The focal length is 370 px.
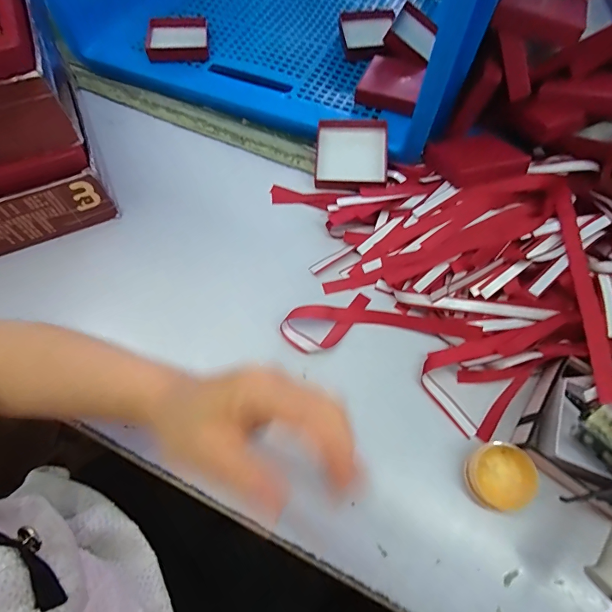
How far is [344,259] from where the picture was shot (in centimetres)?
43.4

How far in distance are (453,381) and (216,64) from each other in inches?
22.73

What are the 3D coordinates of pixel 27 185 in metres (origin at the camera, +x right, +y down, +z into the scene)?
(-0.291, -0.126, 0.384)

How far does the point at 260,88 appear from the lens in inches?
21.57

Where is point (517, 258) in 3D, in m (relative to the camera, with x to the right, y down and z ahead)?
(0.225, -0.050, 0.392)

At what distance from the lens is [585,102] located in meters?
0.43

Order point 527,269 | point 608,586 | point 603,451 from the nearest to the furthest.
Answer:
1. point 608,586
2. point 603,451
3. point 527,269

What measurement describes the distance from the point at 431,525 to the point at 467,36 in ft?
1.55

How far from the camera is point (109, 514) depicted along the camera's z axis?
12.90 inches

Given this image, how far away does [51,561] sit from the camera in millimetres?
226

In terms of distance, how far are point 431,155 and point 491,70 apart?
10.7 cm

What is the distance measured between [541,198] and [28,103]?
0.52 m

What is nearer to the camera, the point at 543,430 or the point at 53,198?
the point at 543,430

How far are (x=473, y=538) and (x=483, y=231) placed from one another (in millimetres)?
302

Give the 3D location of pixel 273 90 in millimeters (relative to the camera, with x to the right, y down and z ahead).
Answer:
(-48, -320, 547)

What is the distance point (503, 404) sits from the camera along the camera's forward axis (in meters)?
0.35

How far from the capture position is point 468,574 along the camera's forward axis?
0.30 m

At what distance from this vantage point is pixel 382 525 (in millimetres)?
318

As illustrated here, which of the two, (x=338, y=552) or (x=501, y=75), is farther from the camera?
(x=501, y=75)

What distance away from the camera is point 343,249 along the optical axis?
0.44 metres

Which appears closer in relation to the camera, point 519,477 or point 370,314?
point 519,477

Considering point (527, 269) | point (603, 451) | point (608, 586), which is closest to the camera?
point (608, 586)

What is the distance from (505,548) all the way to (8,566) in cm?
35.6
